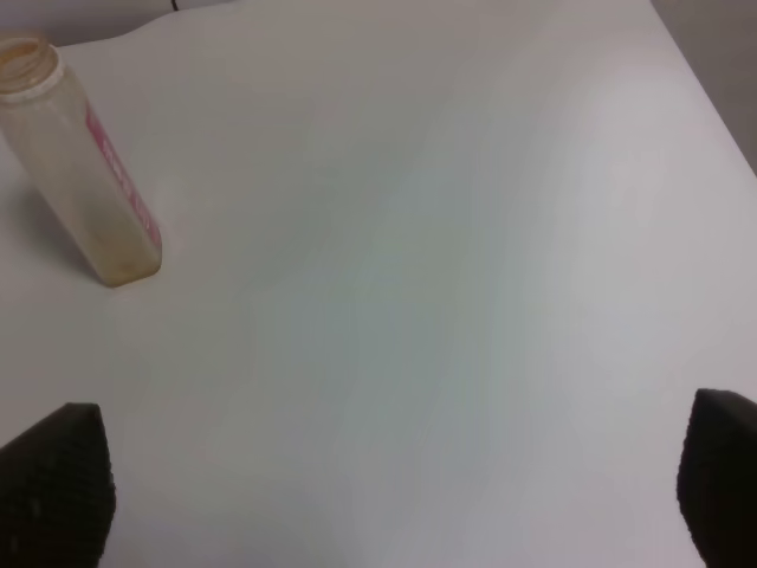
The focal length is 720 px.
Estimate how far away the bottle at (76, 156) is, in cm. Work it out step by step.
Real span ≈ 4.2 cm
Edges: (33, 180), (108, 139)
Span in pixels = √((108 − 33)² + (180 − 139)²) = 85 px
Distance = focal length × real span ÷ span in pixels = 720 × 4.2 ÷ 85 = 35.6 cm
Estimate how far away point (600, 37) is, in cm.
56.1
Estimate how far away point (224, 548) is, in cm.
33.6
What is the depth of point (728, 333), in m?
0.391
